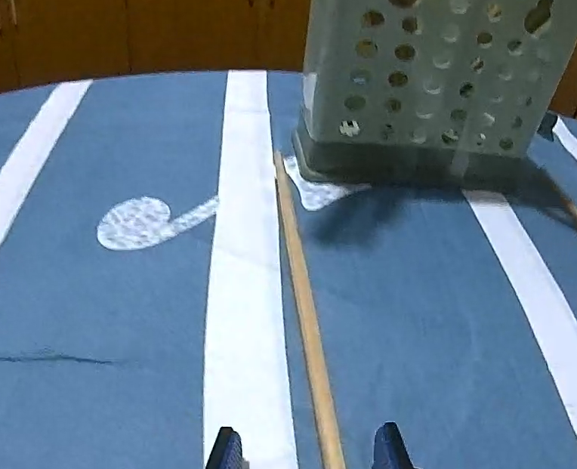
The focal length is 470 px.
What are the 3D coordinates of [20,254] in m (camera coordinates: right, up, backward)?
(-0.122, -0.004, -0.188)

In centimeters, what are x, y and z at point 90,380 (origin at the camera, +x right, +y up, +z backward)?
(-6.9, -4.7, -14.4)

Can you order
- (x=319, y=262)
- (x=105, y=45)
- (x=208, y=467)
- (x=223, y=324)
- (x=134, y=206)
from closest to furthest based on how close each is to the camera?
(x=208, y=467) → (x=223, y=324) → (x=319, y=262) → (x=134, y=206) → (x=105, y=45)

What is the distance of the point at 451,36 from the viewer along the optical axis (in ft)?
0.634

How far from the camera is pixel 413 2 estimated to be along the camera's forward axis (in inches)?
7.10

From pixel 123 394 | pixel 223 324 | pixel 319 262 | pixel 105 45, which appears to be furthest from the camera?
pixel 105 45

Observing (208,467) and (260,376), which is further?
(260,376)

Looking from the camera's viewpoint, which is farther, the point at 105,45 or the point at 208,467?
the point at 105,45

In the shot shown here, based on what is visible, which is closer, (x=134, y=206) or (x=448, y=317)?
(x=448, y=317)

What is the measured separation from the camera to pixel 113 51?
4.185 feet

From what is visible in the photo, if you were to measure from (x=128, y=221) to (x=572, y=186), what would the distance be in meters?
0.281

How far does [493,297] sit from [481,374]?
4.4 cm

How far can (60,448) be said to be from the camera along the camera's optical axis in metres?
0.123

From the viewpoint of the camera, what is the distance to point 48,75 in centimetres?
127.9

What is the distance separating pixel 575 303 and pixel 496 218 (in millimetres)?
64

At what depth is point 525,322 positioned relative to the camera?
17.9 centimetres

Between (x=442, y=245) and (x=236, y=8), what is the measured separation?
49.26 inches

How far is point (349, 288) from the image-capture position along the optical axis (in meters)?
0.185

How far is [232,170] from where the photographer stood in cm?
24.4

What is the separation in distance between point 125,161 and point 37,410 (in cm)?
15.0

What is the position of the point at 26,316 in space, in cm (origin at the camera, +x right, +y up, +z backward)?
(-10.4, -2.8, -16.2)

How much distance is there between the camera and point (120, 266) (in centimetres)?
18.5

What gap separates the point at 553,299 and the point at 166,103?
26.0cm
